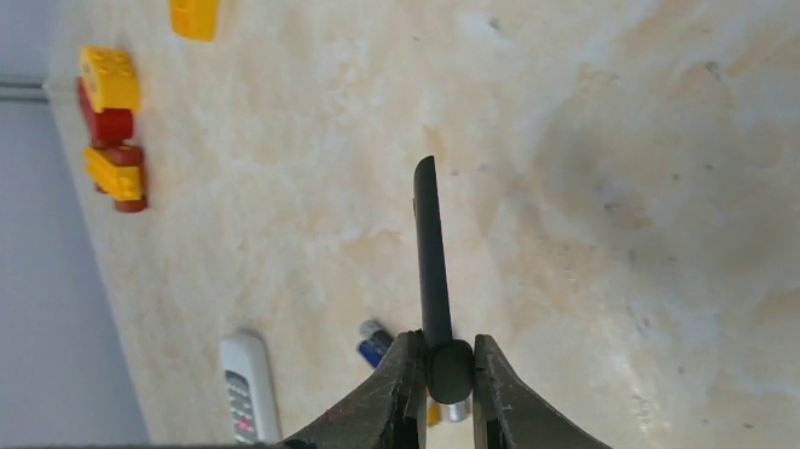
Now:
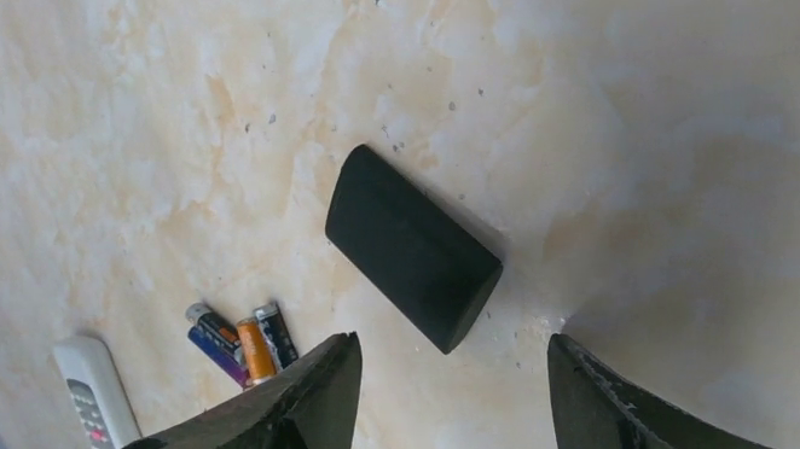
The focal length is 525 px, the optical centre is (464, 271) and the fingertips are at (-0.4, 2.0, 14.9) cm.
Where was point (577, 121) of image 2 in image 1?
out of view
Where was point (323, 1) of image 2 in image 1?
[556, 74]
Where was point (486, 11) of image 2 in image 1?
[727, 98]
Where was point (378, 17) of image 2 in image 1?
[612, 92]
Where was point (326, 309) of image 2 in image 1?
[505, 342]
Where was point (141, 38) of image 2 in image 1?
[366, 87]
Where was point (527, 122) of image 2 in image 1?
[756, 198]
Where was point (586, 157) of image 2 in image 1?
out of view
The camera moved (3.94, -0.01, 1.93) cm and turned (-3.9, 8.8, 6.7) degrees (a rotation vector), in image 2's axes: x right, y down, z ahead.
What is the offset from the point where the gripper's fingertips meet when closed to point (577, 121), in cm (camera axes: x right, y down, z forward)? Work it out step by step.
Match in image 1: out of view, so can't triangulate
Depth: about 12.9 cm
Right of the camera = (x - centre x) * depth / focal length = (577 - 464) * 12.9 / 525 = 2.8 cm
Down from the camera = (y - centre y) * depth / focal length = (121 - 271) * 12.9 / 525 = -3.7 cm
From the fingertips = (right, down, depth) - fingertips = (2.8, -3.7, 12.9) - (-0.4, 2.0, 14.9) = (3.2, -5.7, -2.0) cm
Is that point where the fingertips would close? no
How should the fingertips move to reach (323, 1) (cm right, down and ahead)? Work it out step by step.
Match in image 1: (556, 74)
Lens distortion: small
Corrected for the turn = (556, 74) rotated by (3.9, -8.8, -6.7) degrees = (450, 30)
Parallax in x = 450 - 323 = 127 px
Pixels from centre = 450 - 464 = -14 px
Depth = (focal length * move right - pixels from centre * move ahead) / parallax = (525 * 3.94 - (-14) * 1.93) / 127 = (2068.5 - (-27.02)) / 127 = 2095.52 / 127 = 16.5 cm
Right of the camera = (x - centre x) * depth / focal length = (323 - 464) * 16.5 / 525 = -4.4 cm
Down from the camera = (y - centre y) * depth / focal length = (1 - 271) * 16.5 / 525 = -8.5 cm
From the fingertips = (right, down, depth) - fingertips = (-4.4, -8.5, 16.5) - (-0.4, 2.0, 14.9) = (-4.0, -10.5, 1.6) cm
Is that point where the fingertips would close? no
